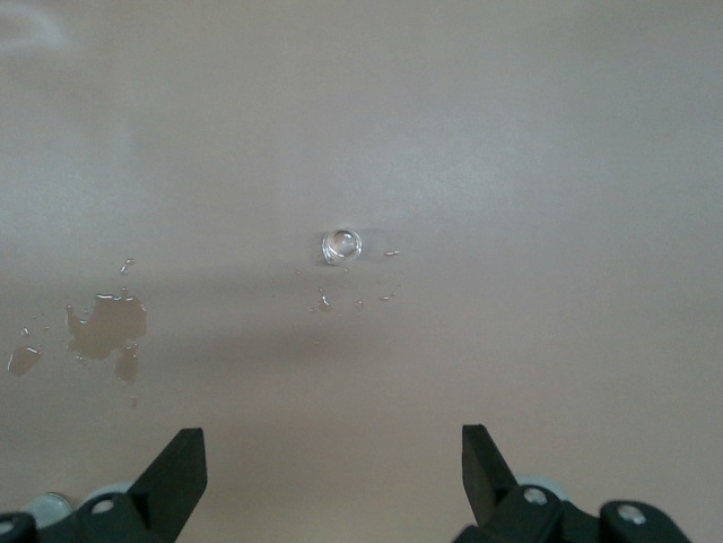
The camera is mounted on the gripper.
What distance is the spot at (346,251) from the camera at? 63.1 cm
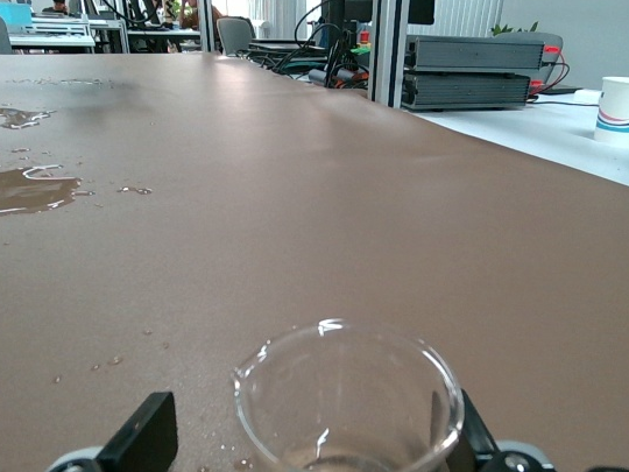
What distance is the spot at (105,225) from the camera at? 32.0 cm
